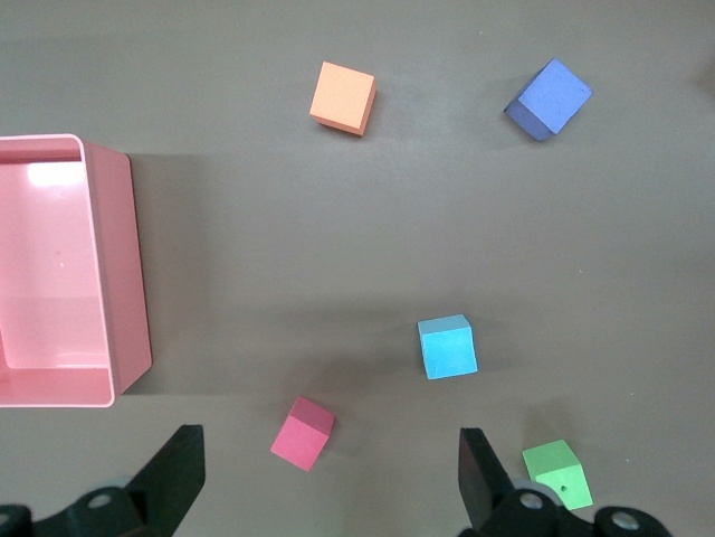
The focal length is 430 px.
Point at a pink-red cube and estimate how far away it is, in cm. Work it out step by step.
Location: (304, 435)
Endpoints: (290, 461), (318, 406)
Span in the image = sqrt((318 - 290)^2 + (461 - 406)^2) = 62 px
Actual span: about 7.8 cm
Distance = focal length * actual span / span in the image = 430 * 7.8 / 62 = 54.1 cm
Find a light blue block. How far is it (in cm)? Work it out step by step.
Location: (445, 338)
Endpoints: (443, 318), (452, 375)
Span in the image = sqrt((452 - 443)^2 + (375 - 318)^2) = 58 px
Actual span: about 7.2 cm
Distance = focal length * actual span / span in the image = 430 * 7.2 / 58 = 53.4 cm
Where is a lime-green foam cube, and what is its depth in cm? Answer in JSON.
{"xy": [552, 463], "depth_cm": 56.6}
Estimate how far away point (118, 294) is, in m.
0.531
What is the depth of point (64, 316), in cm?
60.9
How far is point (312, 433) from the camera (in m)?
0.559
